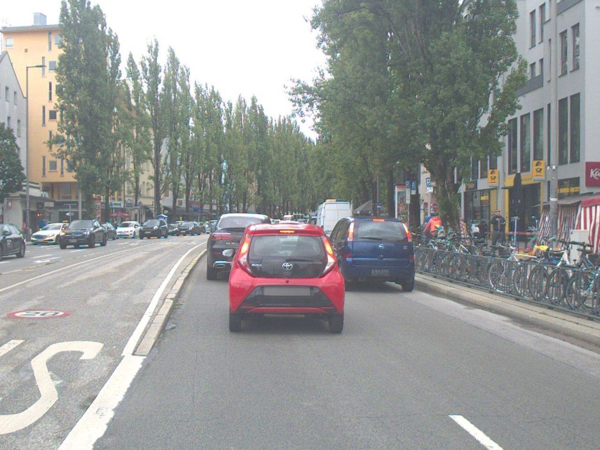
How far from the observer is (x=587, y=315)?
12137 millimetres

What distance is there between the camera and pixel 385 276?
53.6ft

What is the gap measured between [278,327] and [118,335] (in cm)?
223

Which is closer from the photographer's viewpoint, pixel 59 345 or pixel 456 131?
pixel 59 345

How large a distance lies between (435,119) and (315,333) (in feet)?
84.3

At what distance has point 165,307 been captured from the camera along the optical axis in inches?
500

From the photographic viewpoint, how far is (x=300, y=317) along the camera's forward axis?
1057cm

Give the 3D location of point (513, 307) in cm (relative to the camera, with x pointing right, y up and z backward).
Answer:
(361, -133, -1318)

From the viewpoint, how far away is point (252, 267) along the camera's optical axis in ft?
34.2

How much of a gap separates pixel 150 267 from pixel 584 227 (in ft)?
44.2

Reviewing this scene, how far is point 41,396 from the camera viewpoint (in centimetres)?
659

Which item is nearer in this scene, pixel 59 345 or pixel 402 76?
pixel 59 345

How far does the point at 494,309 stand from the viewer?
45.4 ft

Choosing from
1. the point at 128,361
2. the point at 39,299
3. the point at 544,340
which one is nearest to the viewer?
the point at 128,361

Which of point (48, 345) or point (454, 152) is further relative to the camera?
point (454, 152)

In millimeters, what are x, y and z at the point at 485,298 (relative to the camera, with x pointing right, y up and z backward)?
(3497, -1327, -14616)

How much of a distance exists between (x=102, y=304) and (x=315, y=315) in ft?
14.8

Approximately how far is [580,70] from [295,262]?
117 feet

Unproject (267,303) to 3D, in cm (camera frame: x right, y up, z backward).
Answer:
(-44, -102, -1030)

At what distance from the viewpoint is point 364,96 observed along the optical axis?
38273 millimetres

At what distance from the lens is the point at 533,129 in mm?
48682

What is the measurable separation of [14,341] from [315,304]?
3.89 meters

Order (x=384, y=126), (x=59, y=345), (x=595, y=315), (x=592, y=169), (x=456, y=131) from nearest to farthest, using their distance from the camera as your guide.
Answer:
(x=59, y=345)
(x=595, y=315)
(x=456, y=131)
(x=384, y=126)
(x=592, y=169)
